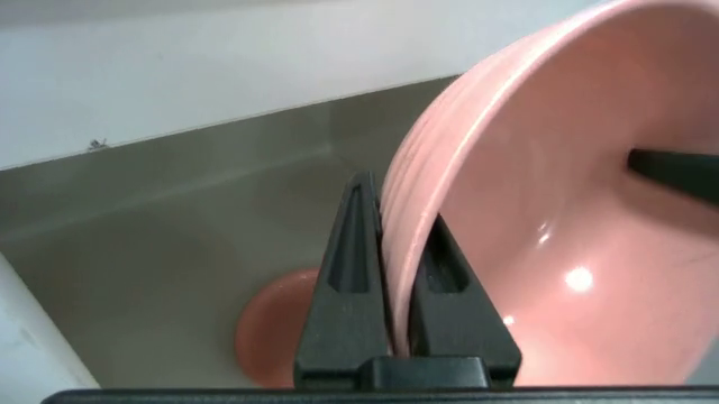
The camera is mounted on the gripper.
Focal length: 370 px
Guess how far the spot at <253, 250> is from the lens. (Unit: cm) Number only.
53.6
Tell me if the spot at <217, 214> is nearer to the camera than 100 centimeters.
yes
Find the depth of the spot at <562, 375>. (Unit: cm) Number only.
15.5
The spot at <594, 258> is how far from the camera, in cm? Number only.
16.6
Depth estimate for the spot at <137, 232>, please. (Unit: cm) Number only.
56.3
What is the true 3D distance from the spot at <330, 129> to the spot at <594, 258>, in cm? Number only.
64.1
